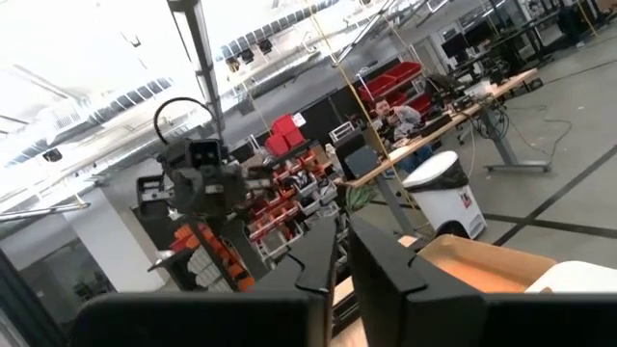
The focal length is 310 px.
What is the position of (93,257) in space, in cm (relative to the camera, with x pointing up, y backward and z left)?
(-128.4, -478.8, 336.7)

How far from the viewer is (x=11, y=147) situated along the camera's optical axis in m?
3.360

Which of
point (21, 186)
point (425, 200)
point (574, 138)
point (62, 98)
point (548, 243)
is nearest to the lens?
point (548, 243)

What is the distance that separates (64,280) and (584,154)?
6.501 meters

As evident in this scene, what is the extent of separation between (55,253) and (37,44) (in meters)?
3.392

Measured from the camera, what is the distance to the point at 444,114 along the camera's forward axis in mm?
2584

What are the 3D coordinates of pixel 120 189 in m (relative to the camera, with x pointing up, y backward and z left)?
(-0.225, -4.965, 3.045)

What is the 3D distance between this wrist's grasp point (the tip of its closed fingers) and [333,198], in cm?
225.3

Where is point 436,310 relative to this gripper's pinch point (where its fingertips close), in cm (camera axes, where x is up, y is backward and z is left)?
(-0.3, 6.1, -0.9)

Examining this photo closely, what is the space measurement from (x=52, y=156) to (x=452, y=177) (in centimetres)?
462.3

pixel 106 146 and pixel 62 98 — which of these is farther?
pixel 106 146

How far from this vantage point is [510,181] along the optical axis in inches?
107.15

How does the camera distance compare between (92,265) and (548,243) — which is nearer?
(548,243)

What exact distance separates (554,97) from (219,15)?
4.312 m

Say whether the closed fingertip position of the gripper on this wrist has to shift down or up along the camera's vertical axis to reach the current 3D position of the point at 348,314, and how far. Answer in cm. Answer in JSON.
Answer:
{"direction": "down", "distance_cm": 28.4}

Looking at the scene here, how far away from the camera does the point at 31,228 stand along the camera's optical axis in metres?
4.512

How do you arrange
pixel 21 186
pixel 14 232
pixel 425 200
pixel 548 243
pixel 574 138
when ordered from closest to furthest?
pixel 548 243 → pixel 425 200 → pixel 574 138 → pixel 21 186 → pixel 14 232

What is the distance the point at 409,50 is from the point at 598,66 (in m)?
2.516

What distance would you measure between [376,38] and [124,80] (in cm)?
376.1

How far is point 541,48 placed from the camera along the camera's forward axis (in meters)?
5.033

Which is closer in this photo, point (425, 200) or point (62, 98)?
point (425, 200)

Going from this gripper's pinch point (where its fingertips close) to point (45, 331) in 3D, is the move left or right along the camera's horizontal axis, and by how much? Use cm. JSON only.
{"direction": "left", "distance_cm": 46.9}

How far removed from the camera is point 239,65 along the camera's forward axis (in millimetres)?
4518

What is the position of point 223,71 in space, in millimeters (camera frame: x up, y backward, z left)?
(1493, -4461, 1252)

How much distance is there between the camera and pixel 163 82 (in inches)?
150.78

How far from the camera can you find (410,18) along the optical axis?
5.077 m

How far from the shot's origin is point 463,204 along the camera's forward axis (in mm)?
2158
